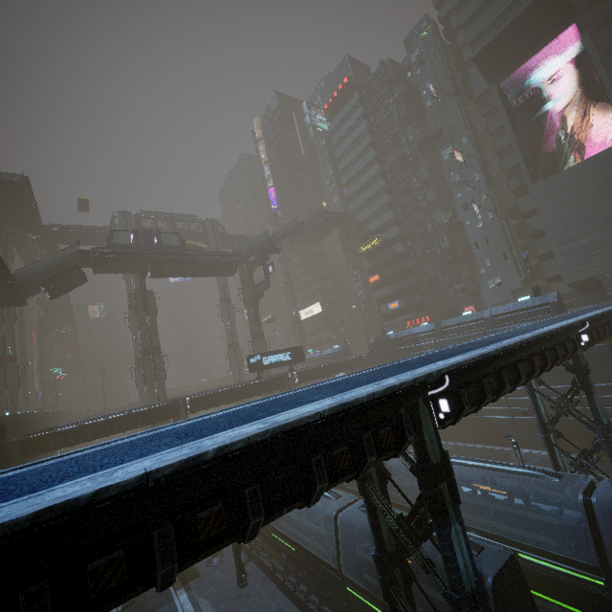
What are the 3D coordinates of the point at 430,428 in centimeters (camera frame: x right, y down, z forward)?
(340, 335, 834)

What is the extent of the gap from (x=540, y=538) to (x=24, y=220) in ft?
209

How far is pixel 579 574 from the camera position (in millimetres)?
13164

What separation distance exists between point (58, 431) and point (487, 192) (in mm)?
55835

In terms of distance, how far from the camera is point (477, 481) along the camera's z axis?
62.0ft

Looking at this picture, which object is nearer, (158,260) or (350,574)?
(350,574)

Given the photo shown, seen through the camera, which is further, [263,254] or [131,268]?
[263,254]

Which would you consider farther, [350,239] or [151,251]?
[350,239]

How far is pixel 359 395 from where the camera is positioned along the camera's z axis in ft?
18.4

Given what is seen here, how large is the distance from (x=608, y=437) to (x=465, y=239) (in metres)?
40.5

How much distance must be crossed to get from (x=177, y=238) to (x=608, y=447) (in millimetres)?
63327

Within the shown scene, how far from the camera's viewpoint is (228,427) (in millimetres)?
5387

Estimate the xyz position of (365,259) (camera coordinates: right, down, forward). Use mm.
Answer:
(11377, -8829, 58250)

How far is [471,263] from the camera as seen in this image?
162ft

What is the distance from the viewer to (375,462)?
6.93 meters

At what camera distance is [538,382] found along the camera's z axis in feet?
59.6

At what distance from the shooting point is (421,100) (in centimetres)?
5275

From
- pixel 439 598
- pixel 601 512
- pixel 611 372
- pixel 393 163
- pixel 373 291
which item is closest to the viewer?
pixel 439 598

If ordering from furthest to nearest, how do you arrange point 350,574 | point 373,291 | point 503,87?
point 373,291, point 503,87, point 350,574

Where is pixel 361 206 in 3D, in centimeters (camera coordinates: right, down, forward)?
(1062, -1897, 5809)

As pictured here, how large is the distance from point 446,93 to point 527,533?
5443cm

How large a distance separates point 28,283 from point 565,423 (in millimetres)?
53585

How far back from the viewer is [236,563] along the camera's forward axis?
64.3 feet
